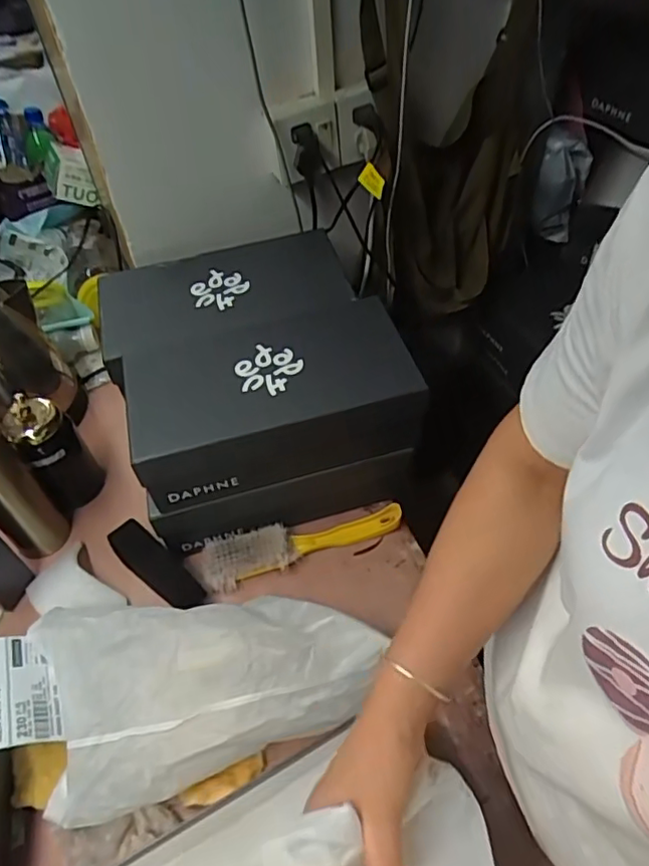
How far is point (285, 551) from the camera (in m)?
0.678
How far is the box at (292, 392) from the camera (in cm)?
66.0
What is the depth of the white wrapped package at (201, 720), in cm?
57.2
